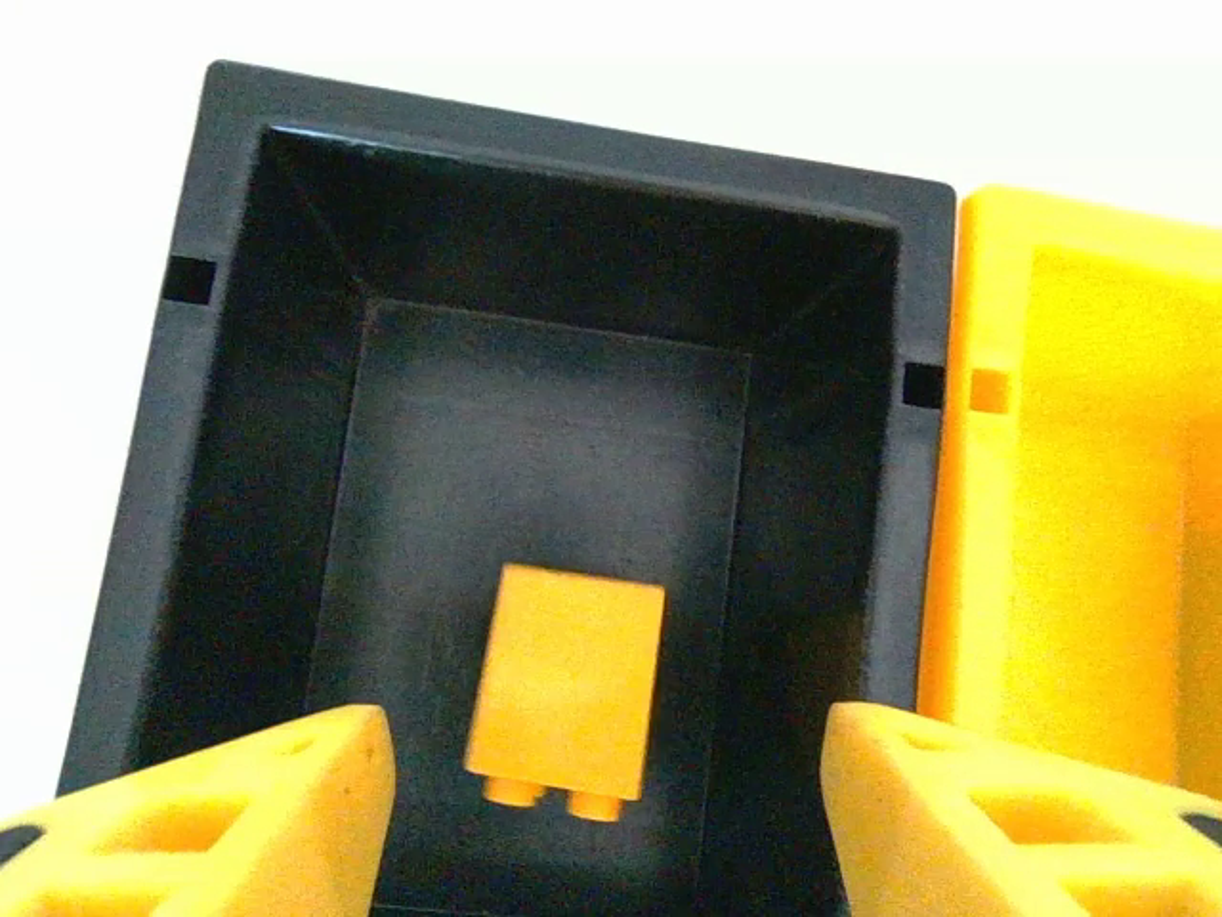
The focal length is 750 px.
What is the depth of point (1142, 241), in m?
0.12
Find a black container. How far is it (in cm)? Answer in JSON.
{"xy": [231, 480], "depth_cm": 12.0}
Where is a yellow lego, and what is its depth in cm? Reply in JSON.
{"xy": [568, 698], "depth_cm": 15.0}
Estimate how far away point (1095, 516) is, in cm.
19.6
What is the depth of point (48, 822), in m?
0.06
